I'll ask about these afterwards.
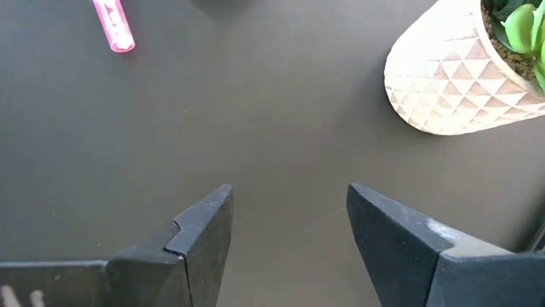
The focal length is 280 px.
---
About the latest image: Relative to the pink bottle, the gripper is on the right.
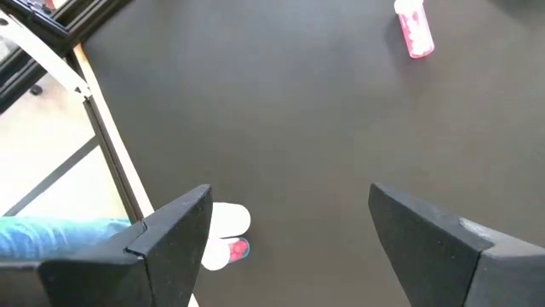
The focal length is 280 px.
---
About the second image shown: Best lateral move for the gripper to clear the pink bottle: left.
